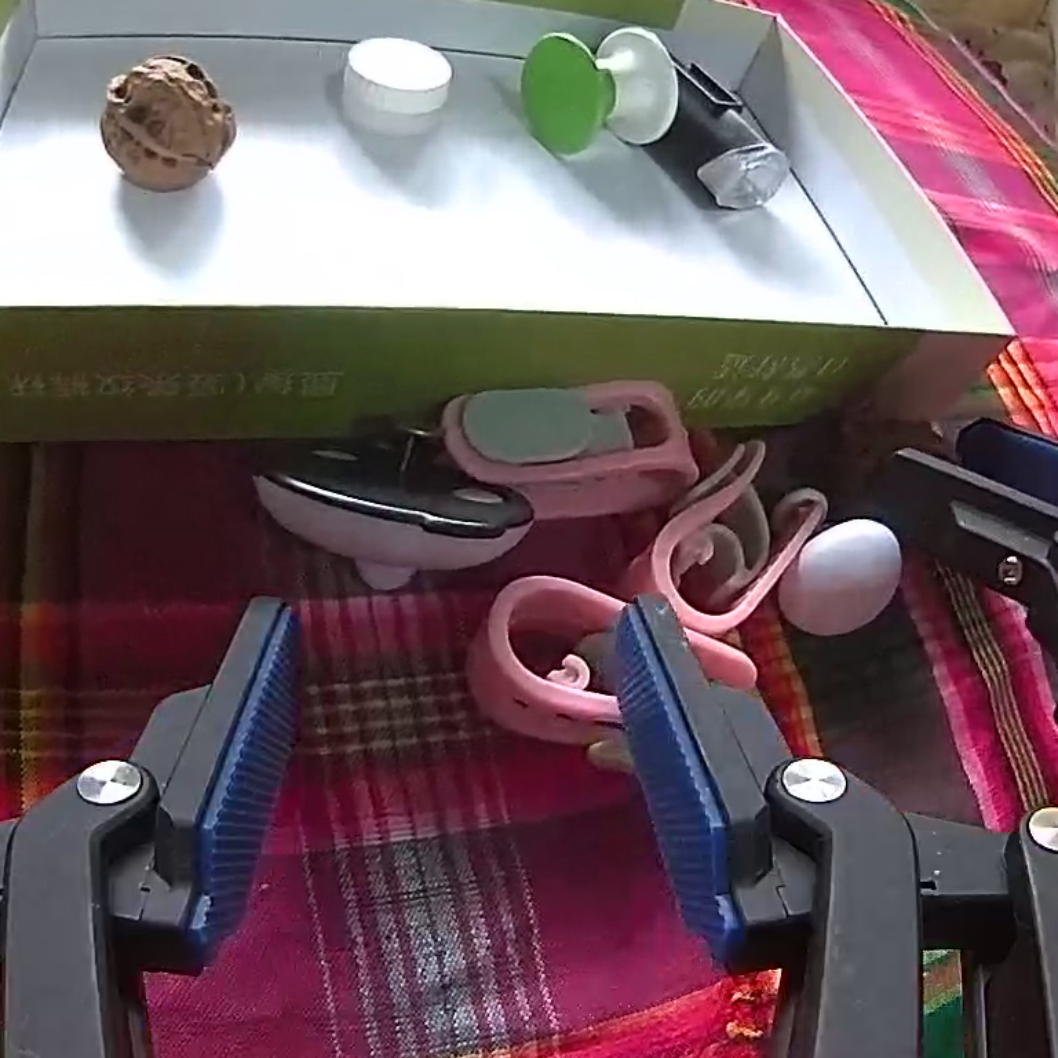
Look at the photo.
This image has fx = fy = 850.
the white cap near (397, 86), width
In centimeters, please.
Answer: 3 cm
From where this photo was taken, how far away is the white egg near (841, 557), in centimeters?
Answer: 14 cm
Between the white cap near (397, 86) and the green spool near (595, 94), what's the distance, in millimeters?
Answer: 52 mm
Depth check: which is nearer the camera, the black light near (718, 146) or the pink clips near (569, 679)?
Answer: the pink clips
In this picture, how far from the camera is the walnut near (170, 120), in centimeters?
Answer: 17 cm
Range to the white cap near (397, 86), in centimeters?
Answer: 20 cm
